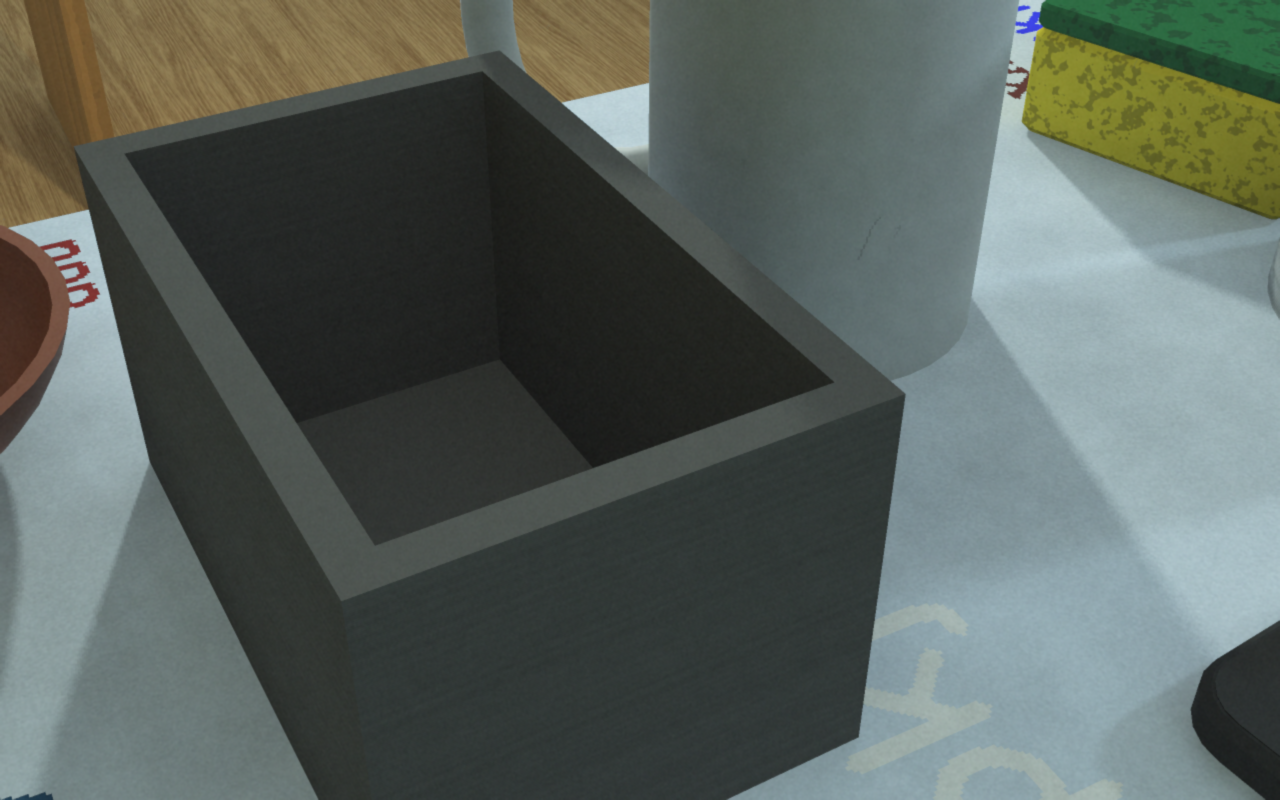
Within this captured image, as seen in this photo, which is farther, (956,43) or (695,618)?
(956,43)

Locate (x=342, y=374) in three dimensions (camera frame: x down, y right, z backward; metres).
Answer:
(-0.005, -0.054, -0.277)

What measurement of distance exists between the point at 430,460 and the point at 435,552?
4.23 inches

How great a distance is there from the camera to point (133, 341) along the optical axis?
0.24 m

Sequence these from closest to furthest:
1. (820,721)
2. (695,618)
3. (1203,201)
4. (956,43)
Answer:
(695,618), (820,721), (956,43), (1203,201)

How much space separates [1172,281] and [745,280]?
0.501 feet

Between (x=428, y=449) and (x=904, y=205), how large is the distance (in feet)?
0.31

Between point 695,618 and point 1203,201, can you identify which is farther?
point 1203,201

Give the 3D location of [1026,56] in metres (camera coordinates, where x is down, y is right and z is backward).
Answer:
(-0.092, 0.104, -0.412)

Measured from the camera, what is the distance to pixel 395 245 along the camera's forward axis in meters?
0.27

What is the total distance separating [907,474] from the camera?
27.2 centimetres

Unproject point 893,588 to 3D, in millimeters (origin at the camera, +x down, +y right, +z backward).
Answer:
(31, 41, -249)

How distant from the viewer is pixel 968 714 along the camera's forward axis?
0.23 meters

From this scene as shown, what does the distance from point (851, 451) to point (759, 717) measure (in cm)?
4.3

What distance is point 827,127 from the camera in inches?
10.19

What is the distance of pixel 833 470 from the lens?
0.19 metres

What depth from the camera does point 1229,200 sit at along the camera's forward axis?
34.6 cm

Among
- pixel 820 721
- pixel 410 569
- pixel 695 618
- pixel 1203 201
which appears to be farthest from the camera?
pixel 1203 201

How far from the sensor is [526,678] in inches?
7.03

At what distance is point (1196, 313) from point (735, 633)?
0.16 meters

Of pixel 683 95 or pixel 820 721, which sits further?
pixel 683 95

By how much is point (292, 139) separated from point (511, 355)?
0.202 feet

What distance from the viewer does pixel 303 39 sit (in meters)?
2.66
